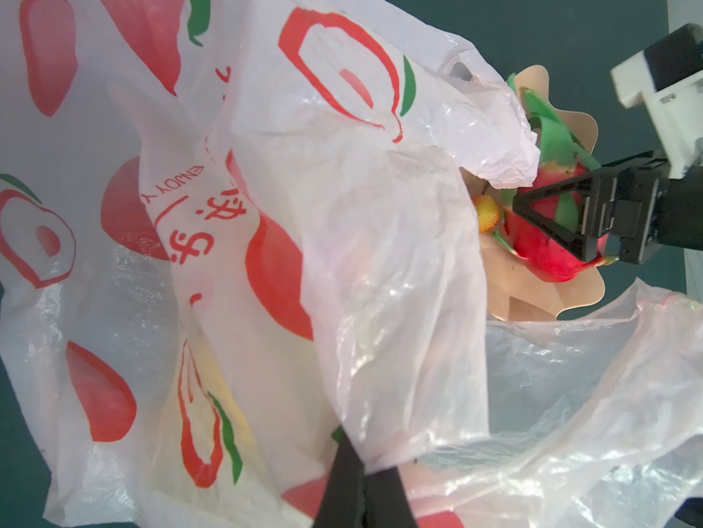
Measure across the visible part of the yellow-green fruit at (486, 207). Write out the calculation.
Real span ≈ 3.4 cm
Opposite edges: (483, 195), (491, 229)
Span in pixels = √((491 - 483)² + (229 - 195)²) = 35 px
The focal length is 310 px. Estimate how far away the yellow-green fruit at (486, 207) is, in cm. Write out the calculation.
Distance = focal length × real span / span in pixels = 310 × 3.4 / 35 = 30.1 cm
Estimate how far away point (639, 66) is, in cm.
20.7
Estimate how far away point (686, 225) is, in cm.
21.3
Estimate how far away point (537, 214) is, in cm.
26.8
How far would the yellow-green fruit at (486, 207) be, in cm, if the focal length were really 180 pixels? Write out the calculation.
Distance = focal length × real span / span in pixels = 180 × 3.4 / 35 = 17.5 cm
